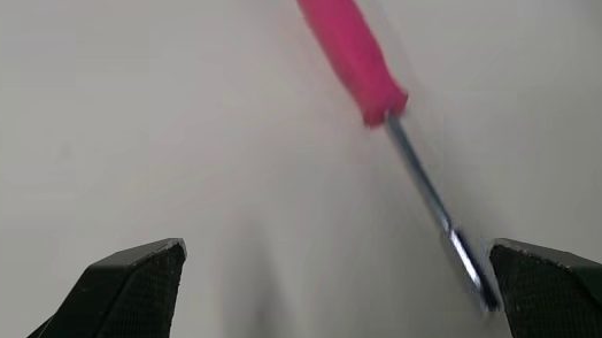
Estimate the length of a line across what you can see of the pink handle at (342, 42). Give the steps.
True size ~ 2.1 cm
Endpoints: (325, 53), (369, 28)
Apparent size = sqrt((369 - 325)**2 + (53 - 28)**2) = 51 px
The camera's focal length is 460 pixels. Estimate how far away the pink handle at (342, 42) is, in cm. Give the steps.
Depth = focal length * true size / apparent size = 460 * 2.1 / 51 = 18.9 cm
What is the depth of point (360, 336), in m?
0.156
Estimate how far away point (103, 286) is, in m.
0.068
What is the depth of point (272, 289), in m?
0.160
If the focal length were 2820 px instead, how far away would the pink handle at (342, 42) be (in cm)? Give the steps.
Depth = focal length * true size / apparent size = 2820 * 2.1 / 51 = 116.1 cm
